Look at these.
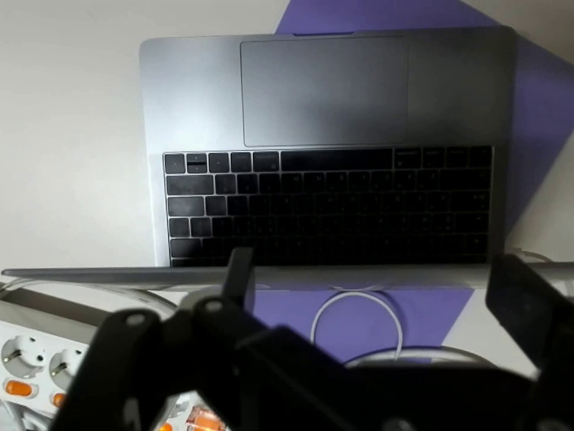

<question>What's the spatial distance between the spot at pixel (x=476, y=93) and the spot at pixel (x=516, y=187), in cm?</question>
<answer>8.9 cm</answer>
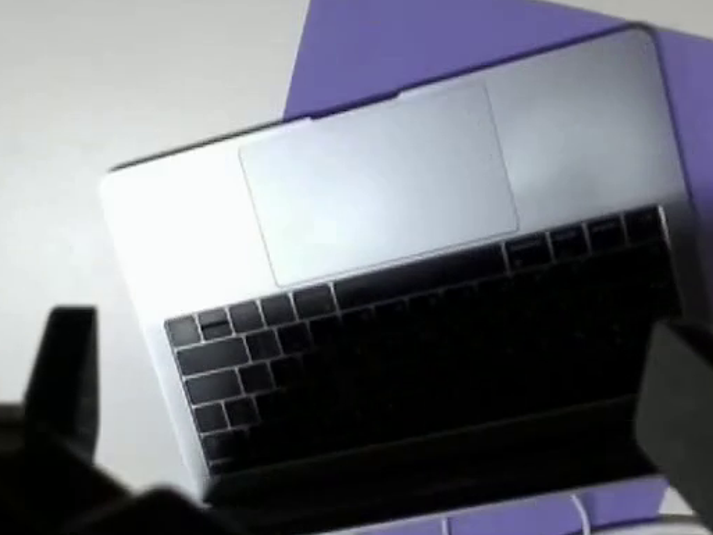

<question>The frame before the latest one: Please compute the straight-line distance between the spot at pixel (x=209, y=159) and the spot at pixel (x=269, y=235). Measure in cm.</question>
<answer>8.3 cm</answer>
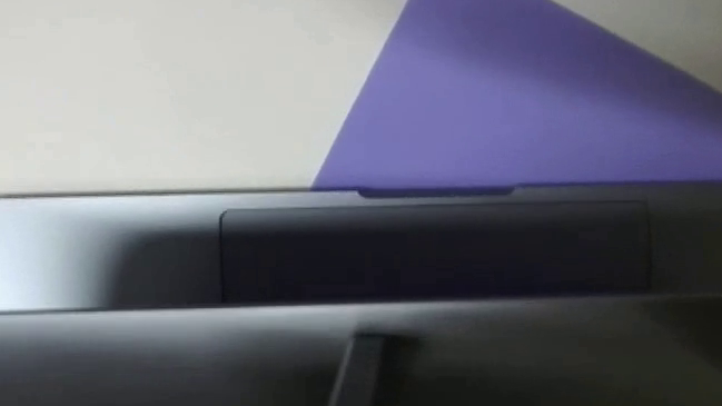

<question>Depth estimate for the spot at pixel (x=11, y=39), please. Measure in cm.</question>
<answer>27.9 cm</answer>
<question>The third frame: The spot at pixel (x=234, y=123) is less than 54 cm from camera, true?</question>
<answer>yes</answer>
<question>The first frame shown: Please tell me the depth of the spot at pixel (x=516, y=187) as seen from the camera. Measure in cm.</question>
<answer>37.4 cm</answer>
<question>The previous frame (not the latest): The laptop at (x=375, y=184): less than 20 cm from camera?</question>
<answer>no</answer>
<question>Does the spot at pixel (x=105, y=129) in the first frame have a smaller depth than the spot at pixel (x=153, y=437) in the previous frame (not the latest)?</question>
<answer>yes</answer>
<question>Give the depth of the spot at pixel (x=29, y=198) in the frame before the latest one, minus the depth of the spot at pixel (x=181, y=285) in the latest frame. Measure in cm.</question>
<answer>31.4 cm</answer>
